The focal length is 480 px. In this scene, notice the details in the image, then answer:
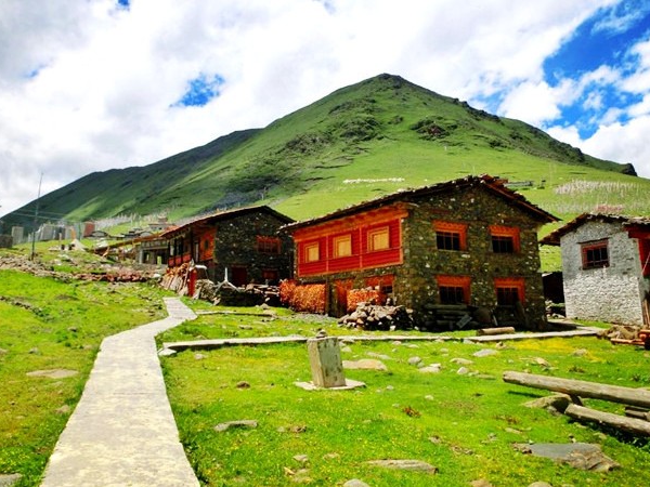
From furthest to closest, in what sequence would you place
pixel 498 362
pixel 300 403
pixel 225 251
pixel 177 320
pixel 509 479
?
1. pixel 225 251
2. pixel 177 320
3. pixel 498 362
4. pixel 300 403
5. pixel 509 479

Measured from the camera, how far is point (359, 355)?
1730 cm

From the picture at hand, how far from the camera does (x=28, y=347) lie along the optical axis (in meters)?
14.7

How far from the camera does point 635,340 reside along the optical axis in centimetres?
2414

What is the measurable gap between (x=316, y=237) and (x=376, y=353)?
68.3 feet

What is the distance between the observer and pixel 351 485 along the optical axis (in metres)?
6.15

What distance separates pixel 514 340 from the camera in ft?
80.3

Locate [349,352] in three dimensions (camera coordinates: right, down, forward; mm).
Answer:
(888, 4023, 17863)

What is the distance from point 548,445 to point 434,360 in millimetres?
8244

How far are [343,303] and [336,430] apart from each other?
86.2ft

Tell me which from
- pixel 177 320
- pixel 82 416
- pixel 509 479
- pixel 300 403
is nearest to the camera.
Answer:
pixel 509 479

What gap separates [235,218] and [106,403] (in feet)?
120

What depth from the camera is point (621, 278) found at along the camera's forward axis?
37513mm

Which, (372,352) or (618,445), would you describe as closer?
(618,445)

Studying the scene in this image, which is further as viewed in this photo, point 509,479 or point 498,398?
point 498,398

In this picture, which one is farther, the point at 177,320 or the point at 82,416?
the point at 177,320

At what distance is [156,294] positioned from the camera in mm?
40014

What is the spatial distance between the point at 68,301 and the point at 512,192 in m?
29.2

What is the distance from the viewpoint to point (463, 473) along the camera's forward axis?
7.07m

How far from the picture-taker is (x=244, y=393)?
10.7m

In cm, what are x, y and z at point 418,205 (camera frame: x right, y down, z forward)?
(573, -236, 2987)

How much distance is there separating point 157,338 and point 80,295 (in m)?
16.3

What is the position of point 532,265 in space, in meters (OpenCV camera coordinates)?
(14.28, 1.54, 33.90)
